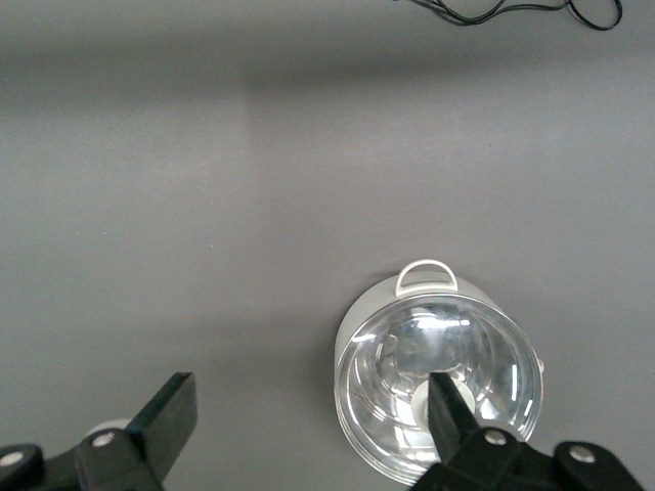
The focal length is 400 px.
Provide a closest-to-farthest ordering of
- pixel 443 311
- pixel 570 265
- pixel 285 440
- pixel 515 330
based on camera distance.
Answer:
pixel 515 330 < pixel 443 311 < pixel 570 265 < pixel 285 440

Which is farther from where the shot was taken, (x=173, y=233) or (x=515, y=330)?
(x=173, y=233)

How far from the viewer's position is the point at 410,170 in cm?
56.3

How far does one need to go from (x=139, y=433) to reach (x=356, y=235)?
0.48m

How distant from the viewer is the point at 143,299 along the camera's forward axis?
60.5cm

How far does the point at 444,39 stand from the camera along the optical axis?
53.9 cm

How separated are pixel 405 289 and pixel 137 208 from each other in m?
0.41

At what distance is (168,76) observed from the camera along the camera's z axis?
0.56 m

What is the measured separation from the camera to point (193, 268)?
0.59 metres

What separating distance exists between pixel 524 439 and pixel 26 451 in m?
0.51

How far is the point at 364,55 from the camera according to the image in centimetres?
54.6

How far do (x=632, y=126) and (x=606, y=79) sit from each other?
0.07 metres

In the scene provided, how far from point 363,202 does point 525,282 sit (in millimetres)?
264

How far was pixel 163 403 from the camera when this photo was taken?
12.7 cm

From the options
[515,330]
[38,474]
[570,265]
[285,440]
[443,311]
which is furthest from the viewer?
[285,440]

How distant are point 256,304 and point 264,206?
0.15 metres

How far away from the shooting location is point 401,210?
22.47 inches

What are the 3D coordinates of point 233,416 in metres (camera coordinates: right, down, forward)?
(-0.152, 0.269, 0.624)

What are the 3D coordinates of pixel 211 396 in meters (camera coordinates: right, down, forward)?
(-0.187, 0.235, 0.621)

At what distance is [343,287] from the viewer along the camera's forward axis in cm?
59.0

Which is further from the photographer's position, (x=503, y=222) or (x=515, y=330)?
(x=503, y=222)

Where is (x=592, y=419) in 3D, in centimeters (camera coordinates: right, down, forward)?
(39.9, 26.3, 59.7)

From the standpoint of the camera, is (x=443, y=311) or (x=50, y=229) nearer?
(x=443, y=311)
